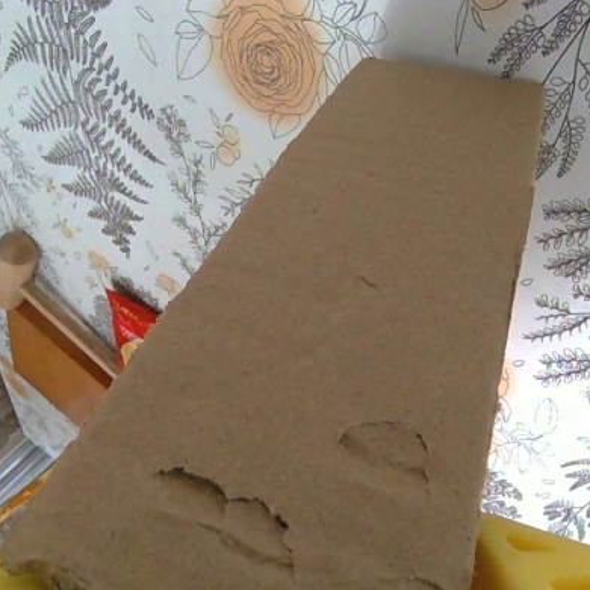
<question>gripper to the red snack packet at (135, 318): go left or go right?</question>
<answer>left</answer>
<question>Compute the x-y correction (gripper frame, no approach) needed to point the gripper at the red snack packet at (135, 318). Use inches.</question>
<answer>left by 3.1 / down by 2.9</answer>
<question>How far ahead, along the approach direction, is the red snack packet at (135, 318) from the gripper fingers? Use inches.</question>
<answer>9.8</answer>
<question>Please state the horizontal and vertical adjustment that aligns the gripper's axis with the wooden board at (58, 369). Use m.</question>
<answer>left by 0.165 / down by 0.157</answer>
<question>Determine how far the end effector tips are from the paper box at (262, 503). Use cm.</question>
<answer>2.3</answer>
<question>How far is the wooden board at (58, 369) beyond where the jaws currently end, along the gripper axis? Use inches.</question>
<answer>13.3</answer>
